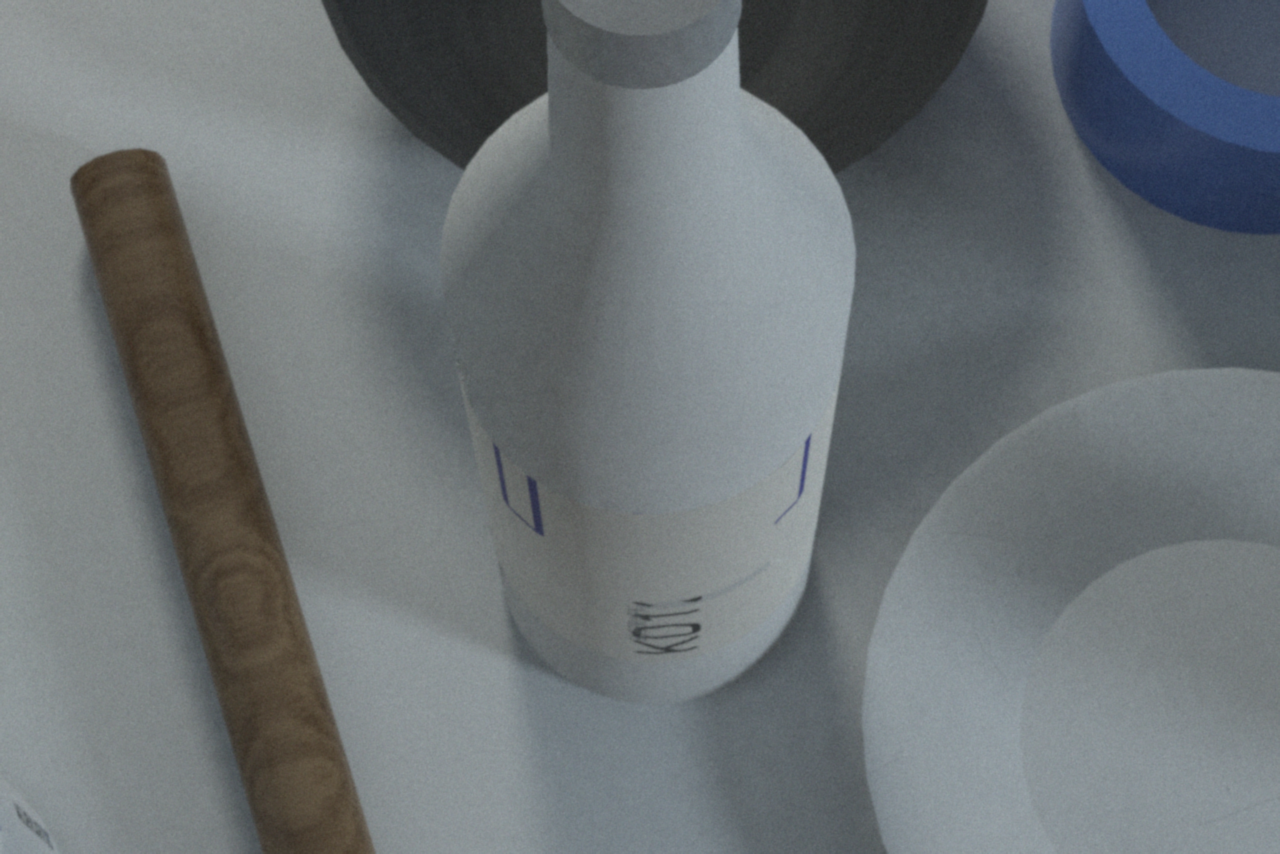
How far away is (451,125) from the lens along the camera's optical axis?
69.4 cm

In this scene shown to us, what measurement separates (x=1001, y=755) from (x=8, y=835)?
23.0 centimetres

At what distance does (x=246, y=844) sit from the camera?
66.3 centimetres

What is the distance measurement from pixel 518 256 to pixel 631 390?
31mm

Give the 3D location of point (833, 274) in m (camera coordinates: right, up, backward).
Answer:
(0.035, 0.027, -0.500)

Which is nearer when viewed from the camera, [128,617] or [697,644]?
[697,644]

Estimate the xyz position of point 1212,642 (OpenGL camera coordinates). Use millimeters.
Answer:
(138, -52, -673)

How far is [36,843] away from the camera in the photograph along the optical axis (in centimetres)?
62.7

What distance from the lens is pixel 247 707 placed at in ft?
2.130

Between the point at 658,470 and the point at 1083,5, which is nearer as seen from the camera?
the point at 658,470

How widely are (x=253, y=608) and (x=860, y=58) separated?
21.0cm

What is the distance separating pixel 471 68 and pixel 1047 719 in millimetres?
221

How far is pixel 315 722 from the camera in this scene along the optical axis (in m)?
0.650

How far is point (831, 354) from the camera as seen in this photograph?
50.7 centimetres

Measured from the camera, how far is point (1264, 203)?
0.695 metres

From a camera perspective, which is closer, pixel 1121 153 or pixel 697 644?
pixel 697 644

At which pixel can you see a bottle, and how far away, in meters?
[649,350], 0.479 meters

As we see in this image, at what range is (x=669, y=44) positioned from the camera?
40.1 cm
